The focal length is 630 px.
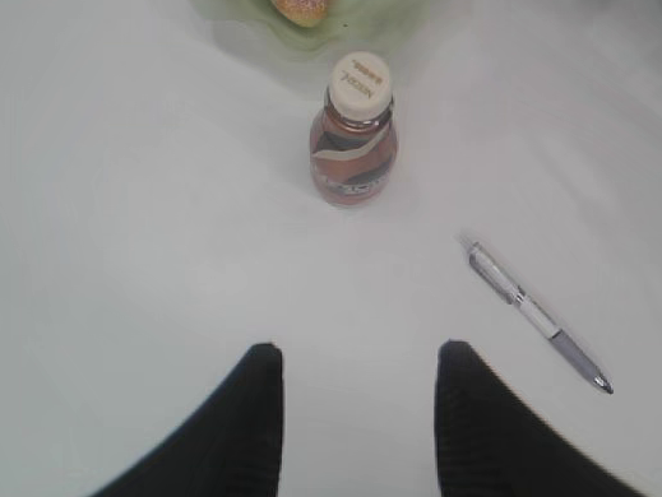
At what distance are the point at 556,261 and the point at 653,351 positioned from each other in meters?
0.091

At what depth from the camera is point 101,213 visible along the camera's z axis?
461 mm

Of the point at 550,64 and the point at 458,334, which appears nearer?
the point at 458,334

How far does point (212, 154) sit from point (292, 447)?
218 mm

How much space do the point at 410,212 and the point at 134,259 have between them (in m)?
0.202

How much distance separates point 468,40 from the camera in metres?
0.487

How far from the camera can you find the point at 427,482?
432mm

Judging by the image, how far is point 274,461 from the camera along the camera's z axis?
110 millimetres

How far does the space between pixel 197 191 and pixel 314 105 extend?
11.0 centimetres

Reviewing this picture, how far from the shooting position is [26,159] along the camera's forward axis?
467mm

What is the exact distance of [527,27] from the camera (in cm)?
48.9

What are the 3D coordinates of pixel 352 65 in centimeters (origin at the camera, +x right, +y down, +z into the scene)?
(1.1, -9.1, 30.8)

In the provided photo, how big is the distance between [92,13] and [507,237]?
1.179 ft

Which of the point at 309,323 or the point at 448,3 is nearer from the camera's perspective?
the point at 309,323

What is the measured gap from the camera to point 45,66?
0.479 m

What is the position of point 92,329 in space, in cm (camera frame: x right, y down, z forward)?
(-16.6, 5.6, 44.8)

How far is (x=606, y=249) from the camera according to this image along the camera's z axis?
459 millimetres

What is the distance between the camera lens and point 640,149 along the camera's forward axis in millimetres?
473

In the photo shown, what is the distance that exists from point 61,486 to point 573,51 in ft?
1.595

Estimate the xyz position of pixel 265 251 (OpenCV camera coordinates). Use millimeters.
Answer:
(-47, 2, 457)
